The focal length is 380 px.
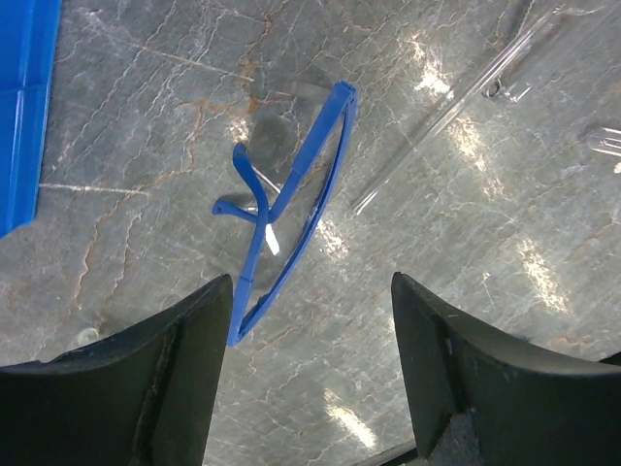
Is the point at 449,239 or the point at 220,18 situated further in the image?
the point at 449,239

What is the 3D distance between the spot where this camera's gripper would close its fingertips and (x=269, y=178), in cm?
8.9

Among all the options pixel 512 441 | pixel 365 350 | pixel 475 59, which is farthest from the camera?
pixel 365 350

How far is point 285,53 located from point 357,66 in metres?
0.037

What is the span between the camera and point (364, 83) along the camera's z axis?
0.643 feet

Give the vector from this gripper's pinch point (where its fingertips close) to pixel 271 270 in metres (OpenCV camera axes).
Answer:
(-0.027, 0.005, 0.096)

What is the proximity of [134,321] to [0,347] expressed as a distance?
10.2 centimetres

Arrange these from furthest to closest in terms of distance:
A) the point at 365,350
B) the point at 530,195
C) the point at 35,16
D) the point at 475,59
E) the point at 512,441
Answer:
the point at 365,350 → the point at 530,195 → the point at 475,59 → the point at 35,16 → the point at 512,441

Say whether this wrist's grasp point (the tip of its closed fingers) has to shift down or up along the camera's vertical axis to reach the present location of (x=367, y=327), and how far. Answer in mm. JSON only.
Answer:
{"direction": "down", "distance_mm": 47}

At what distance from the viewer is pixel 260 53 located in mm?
188

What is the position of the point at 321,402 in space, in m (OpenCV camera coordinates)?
(0.004, 0.134, 0.302)

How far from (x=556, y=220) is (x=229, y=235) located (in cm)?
20.3

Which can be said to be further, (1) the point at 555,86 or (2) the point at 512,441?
(1) the point at 555,86

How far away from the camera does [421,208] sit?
0.229 m

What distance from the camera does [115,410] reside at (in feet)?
0.206

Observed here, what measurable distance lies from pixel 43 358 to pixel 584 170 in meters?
0.383

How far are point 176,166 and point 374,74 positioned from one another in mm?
118

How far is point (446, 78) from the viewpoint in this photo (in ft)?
0.642

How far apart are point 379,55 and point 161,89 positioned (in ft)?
0.370

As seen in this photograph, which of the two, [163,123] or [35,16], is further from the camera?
[163,123]

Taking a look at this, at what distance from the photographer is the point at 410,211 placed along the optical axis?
229 mm

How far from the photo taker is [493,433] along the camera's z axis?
0.066 meters

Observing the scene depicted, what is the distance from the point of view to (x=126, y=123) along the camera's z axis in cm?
20.2

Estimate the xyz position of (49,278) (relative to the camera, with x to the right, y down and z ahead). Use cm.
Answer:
(-17.3, 2.8, 24.4)

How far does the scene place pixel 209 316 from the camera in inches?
4.59

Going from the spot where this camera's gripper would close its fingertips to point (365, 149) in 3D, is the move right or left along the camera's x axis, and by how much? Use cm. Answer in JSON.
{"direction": "right", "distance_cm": 2.9}

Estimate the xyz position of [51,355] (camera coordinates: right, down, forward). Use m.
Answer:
(-0.193, 0.088, 0.274)
